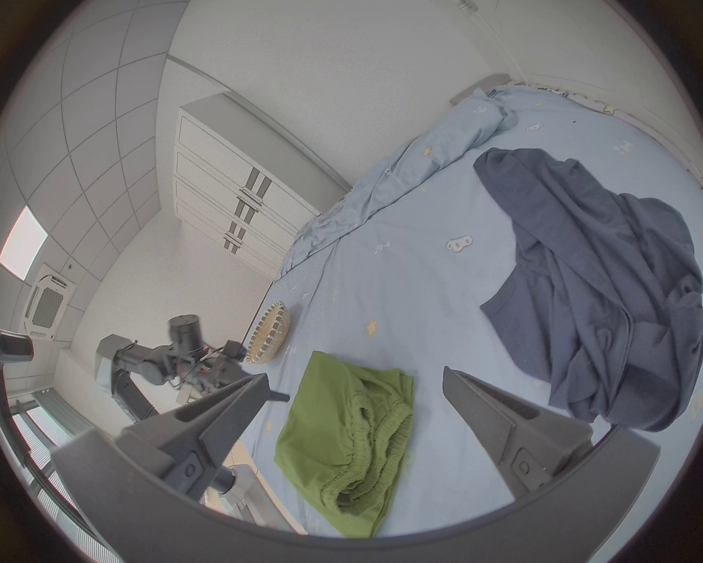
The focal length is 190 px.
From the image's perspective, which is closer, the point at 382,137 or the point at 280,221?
the point at 382,137

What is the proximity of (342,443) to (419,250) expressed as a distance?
0.38 m

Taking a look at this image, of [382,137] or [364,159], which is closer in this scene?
[382,137]

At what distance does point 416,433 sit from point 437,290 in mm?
220

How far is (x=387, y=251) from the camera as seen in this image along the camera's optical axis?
48.9 cm

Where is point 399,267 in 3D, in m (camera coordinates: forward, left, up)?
(0.419, -0.110, 0.034)

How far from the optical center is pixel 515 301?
0.19 m

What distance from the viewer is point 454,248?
32.3 cm

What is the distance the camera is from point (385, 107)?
108.6 cm

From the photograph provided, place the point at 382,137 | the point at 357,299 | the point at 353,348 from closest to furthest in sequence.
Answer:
the point at 353,348 < the point at 357,299 < the point at 382,137

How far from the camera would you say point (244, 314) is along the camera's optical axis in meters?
3.36

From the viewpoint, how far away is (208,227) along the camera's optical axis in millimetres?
1977

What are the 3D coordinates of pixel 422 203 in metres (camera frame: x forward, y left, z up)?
(0.488, -0.201, 0.219)

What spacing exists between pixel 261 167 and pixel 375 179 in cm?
102.1

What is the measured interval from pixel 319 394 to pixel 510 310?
0.33 metres

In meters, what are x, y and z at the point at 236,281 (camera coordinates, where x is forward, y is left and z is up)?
(3.312, 2.188, 0.016)

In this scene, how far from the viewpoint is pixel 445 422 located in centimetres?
18.1

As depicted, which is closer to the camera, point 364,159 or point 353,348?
point 353,348

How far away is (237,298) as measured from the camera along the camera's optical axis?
333.6 cm

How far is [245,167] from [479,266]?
1.66 metres

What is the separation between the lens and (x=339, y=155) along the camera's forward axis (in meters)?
1.51

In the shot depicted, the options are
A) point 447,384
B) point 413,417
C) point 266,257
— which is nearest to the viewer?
point 447,384

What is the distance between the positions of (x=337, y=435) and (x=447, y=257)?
0.35 m
